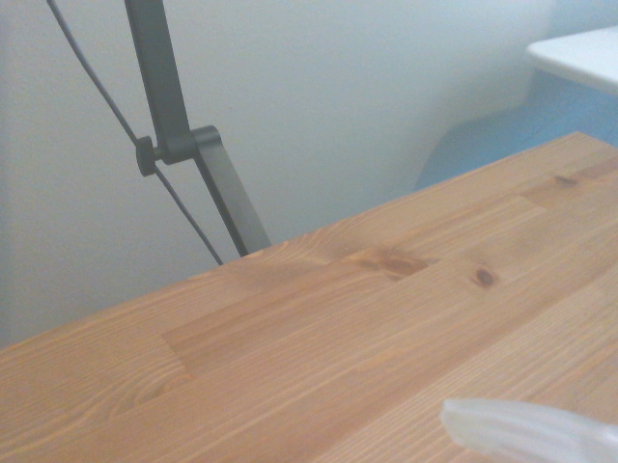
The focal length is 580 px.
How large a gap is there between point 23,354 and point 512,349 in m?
0.302

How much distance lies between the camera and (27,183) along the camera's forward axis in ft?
2.065

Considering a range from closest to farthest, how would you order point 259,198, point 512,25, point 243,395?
point 243,395 < point 259,198 < point 512,25

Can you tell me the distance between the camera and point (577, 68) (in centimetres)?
85.4

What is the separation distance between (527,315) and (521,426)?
0.100 m

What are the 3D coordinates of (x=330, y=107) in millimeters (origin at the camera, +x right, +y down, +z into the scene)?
(35, -184, 818)

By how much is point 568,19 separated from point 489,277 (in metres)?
0.797

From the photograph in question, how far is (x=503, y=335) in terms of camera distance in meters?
0.389

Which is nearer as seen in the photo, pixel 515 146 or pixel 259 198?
pixel 259 198

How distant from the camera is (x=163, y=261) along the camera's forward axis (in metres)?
0.793

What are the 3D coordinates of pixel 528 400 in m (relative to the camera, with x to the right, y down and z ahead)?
(0.131, 0.095, 0.345)

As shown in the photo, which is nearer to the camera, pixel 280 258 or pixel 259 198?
pixel 280 258

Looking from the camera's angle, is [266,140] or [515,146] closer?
[266,140]

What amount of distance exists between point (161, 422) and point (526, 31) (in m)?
0.922

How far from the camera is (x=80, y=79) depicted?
60.7 centimetres

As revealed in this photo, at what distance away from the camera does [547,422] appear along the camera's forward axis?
0.331 m

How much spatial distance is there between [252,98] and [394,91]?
0.248 meters

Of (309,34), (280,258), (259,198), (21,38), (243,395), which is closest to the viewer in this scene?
(243,395)

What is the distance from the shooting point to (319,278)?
42.6 centimetres

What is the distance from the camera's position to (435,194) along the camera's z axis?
1.767 ft

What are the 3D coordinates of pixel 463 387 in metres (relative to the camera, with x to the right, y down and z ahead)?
(0.094, 0.089, 0.350)

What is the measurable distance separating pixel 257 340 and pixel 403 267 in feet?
0.441

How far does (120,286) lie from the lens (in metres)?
0.772
